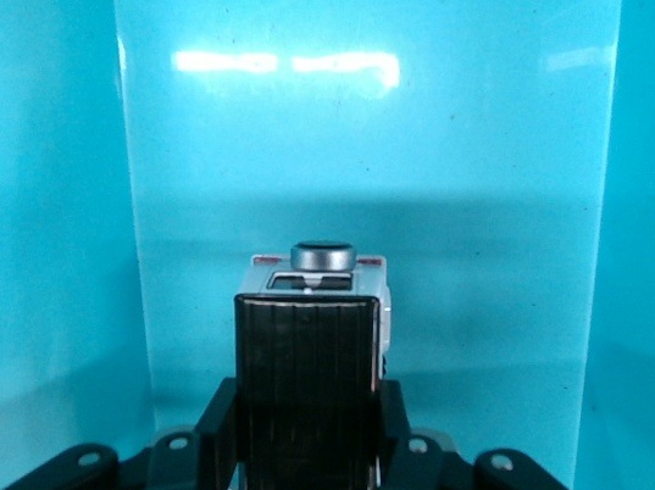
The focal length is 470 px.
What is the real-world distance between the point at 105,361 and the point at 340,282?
0.373 ft

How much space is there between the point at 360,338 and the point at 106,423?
4.96 inches

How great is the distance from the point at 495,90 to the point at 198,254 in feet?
0.504

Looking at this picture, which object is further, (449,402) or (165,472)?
(449,402)

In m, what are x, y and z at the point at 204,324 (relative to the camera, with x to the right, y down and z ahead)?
(-0.058, 0.038, 0.228)

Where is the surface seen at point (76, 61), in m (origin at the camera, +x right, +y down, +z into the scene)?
(-0.091, -0.067, 0.172)

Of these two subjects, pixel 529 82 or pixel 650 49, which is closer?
pixel 650 49

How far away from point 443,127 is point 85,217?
152 mm

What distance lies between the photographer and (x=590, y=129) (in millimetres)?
208

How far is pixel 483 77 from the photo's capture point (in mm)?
204

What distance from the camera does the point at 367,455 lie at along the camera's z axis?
0.461 ft

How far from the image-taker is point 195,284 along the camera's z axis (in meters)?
0.224

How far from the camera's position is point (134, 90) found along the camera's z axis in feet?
0.669

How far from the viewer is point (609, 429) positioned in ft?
0.700

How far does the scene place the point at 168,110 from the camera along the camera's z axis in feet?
0.677

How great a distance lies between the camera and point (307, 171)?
0.700 feet

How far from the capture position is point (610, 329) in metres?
0.210

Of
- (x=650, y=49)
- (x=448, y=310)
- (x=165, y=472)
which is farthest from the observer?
(x=448, y=310)

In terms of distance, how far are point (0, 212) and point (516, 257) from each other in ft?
0.669

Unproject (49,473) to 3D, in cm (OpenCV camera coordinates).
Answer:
(-6.2, 5.1, 10.8)

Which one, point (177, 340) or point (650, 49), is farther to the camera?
point (177, 340)

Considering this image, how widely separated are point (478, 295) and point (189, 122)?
0.511ft

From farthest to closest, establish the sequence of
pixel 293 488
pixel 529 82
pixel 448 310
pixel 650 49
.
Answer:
pixel 448 310 > pixel 529 82 > pixel 650 49 > pixel 293 488
